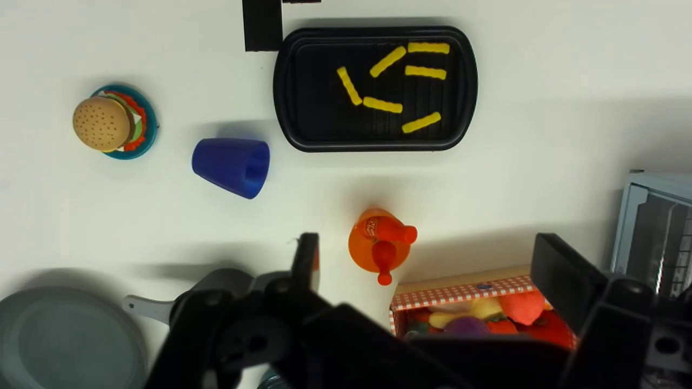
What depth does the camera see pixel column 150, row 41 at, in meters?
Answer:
0.512
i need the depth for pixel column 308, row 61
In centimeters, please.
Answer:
51.2
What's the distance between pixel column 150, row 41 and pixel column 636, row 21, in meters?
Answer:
0.621
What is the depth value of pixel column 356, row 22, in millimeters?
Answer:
506
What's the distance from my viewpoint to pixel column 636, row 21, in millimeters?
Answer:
505
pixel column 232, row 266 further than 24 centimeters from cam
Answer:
yep
